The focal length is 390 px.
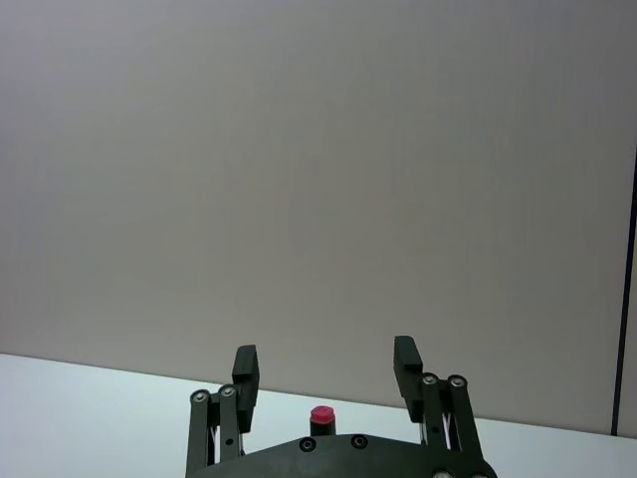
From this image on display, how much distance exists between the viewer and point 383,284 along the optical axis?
40.4 centimetres

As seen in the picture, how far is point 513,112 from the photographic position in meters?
0.34

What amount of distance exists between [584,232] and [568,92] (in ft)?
0.40

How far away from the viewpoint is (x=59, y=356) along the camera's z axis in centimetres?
58.7

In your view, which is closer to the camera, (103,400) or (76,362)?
(103,400)

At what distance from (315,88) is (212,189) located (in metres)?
0.16

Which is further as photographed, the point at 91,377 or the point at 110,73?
the point at 91,377

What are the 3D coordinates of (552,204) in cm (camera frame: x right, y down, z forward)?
(20.9, -3.0, 34.8)

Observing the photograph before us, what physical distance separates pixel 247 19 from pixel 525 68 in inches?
10.27

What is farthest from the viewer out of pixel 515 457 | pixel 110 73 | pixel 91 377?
pixel 91 377

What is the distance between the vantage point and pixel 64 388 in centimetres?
52.8

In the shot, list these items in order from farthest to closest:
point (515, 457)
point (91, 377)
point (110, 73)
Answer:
point (91, 377) > point (110, 73) > point (515, 457)

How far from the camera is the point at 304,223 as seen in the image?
414mm

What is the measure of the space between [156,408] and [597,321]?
48.9cm

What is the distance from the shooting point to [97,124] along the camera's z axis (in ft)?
1.51

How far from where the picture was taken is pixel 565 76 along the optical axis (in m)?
0.32

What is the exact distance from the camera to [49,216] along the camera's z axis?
51.3 centimetres

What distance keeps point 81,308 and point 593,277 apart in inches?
24.05

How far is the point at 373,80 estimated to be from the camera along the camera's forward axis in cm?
36.5

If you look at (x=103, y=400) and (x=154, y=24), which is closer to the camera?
(x=154, y=24)

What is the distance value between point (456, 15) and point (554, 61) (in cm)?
9.0

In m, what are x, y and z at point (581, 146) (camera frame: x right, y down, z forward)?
(0.224, -0.078, 0.332)

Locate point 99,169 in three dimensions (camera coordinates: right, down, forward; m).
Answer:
(-0.267, -0.083, 0.474)
